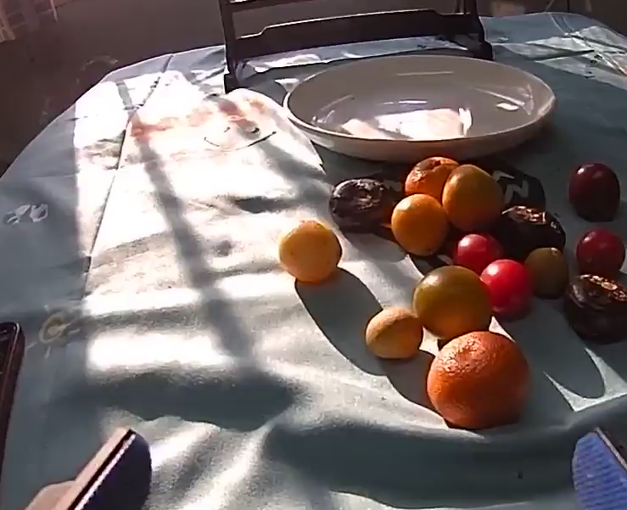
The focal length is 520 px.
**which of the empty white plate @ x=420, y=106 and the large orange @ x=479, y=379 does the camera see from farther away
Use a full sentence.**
Of the empty white plate @ x=420, y=106 and the large orange @ x=479, y=379, the camera is farther from the empty white plate.

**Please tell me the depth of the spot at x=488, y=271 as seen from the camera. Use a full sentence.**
The z-distance from the camera to the spot at x=488, y=271 is 26.5 centimeters.

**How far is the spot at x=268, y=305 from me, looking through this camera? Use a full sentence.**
In camera coordinates, the spot at x=268, y=305 has a depth of 30.0 centimeters.

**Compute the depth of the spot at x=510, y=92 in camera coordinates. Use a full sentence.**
The distance between the lens and the spot at x=510, y=92 is 49.8 centimeters.

